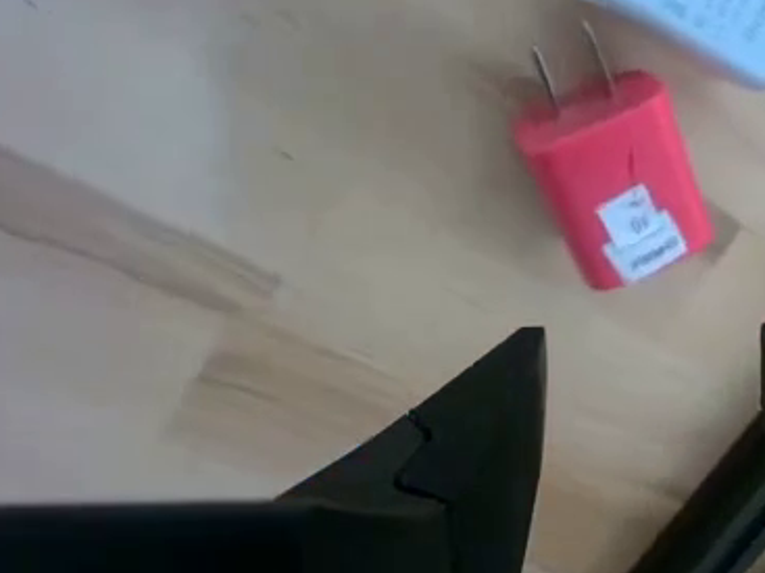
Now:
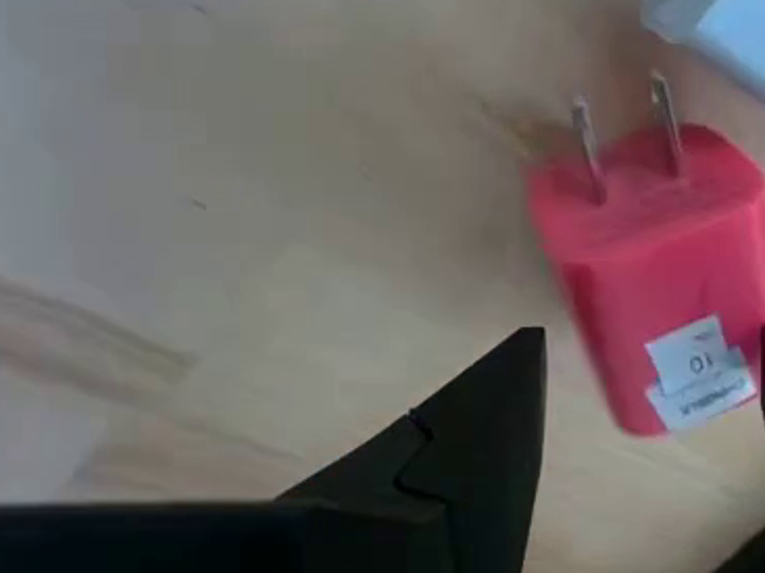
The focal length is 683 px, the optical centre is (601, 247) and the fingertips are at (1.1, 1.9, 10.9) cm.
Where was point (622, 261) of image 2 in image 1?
[569, 145]
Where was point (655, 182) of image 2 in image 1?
[595, 102]
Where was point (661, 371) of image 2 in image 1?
[612, 233]
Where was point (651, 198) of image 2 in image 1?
[590, 110]
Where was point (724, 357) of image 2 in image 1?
[655, 219]
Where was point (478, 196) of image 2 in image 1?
[478, 135]
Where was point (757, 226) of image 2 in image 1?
[663, 115]
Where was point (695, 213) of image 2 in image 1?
[618, 111]
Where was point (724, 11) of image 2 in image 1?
out of view
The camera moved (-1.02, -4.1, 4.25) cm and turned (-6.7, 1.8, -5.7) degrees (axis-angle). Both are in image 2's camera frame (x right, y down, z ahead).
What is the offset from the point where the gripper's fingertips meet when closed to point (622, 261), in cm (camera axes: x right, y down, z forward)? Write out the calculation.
Match in image 1: (569, 145)
Lens distortion: small
Corrected for the turn = (569, 145) rotated by (6.7, -1.8, 5.7) degrees = (561, 58)
Parallax in y = 58 - 261 = -203 px
Pixels from centre = 58 - 247 = -189 px
Depth = (focal length * move down - pixels from centre * move ahead) / parallax = (683 * (-4.1) - (-189) * 4.25) / (-203) = (-2800.3 - (-803.25)) / (-203) = -1997.05 / (-203) = 9.8 cm
Right of the camera = (x - centre x) * depth / focal length = (622 - 601) * 9.8 / 683 = 0.3 cm
Down from the camera = (y - centre y) * depth / focal length = (261 - 247) * 9.8 / 683 = 0.2 cm
Offset = (right, down, depth) - fingertips = (0.3, 0.2, 9.8) - (1.1, 1.9, 10.9) = (-0.8, -1.7, -1.1) cm
Is that point where the fingertips would close? no
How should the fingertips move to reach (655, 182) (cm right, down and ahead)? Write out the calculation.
Match in image 1: (595, 102)
Lens distortion: small
Corrected for the turn = (595, 102) rotated by (6.7, -1.8, 5.7) degrees = (592, 15)
Parallax in y = 15 - 182 = -167 px
Pixels from centre = 15 - 247 = -232 px
Depth = (focal length * move down - pixels from centre * move ahead) / parallax = (683 * (-4.1) - (-232) * 4.25) / (-167) = (-2800.3 - (-986)) / (-167) = -1814.3 / (-167) = 10.9 cm
Right of the camera = (x - centre x) * depth / focal length = (655 - 601) * 10.9 / 683 = 0.9 cm
Down from the camera = (y - centre y) * depth / focal length = (182 - 247) * 10.9 / 683 = -1.0 cm
Offset = (right, down, depth) - fingertips = (0.9, -1.0, 10.9) - (1.1, 1.9, 10.9) = (-0.2, -2.9, 0.0) cm
Is that point where the fingertips would close? no
